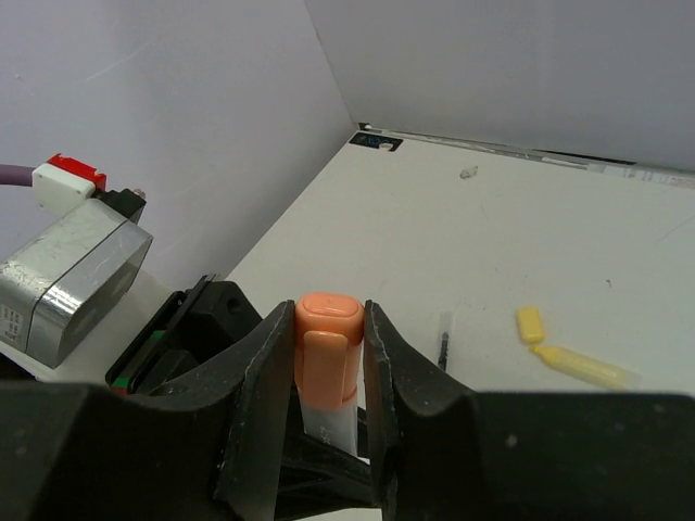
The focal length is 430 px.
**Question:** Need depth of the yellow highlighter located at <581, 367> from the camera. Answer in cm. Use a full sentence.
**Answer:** From where the picture was taken, the yellow highlighter located at <581, 367> is about 43.0 centimeters away.

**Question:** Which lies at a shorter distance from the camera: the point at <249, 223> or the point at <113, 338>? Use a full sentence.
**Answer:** Comparing the point at <249, 223> with the point at <113, 338>, the nearer to the camera is the point at <113, 338>.

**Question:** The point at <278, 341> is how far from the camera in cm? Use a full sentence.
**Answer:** From where the picture was taken, the point at <278, 341> is about 10.8 centimeters away.

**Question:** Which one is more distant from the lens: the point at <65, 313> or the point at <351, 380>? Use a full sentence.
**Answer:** Out of the point at <65, 313> and the point at <351, 380>, the one further from the camera is the point at <351, 380>.

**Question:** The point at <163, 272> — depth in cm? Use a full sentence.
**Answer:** From the viewpoint of this photo, the point at <163, 272> is 67.1 centimeters away.

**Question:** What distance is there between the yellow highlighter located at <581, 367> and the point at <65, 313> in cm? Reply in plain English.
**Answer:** Straight-line distance, the yellow highlighter located at <581, 367> to the point at <65, 313>: 45.3 centimeters.

